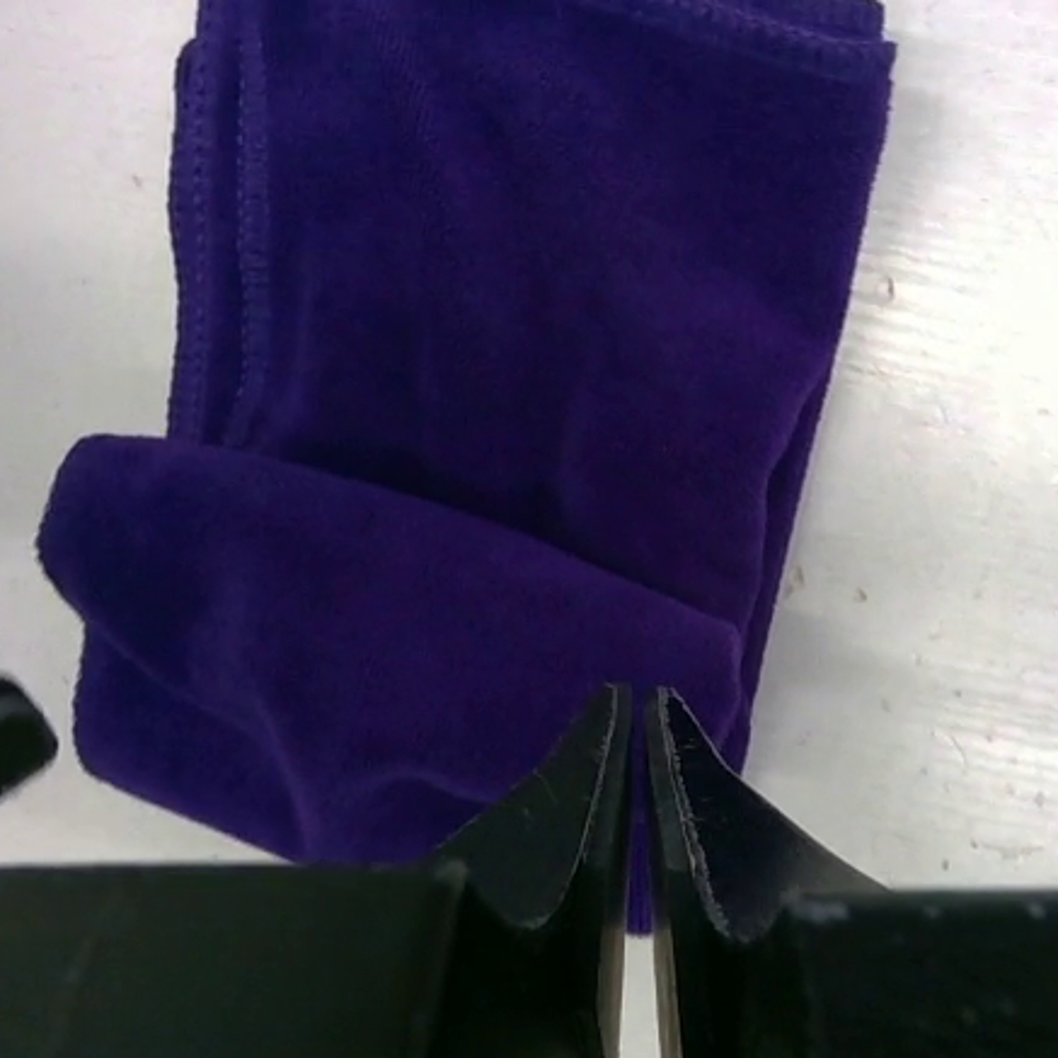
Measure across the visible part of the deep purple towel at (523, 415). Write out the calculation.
Actual size ~ 14.5 cm
Opposite edges: (181, 339), (799, 478)
Size in the image = sqrt((799 - 181)**2 + (478 - 339)**2) = 633 px
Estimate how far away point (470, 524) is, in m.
0.189
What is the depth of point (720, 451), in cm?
19.2
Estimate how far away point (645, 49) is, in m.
0.181
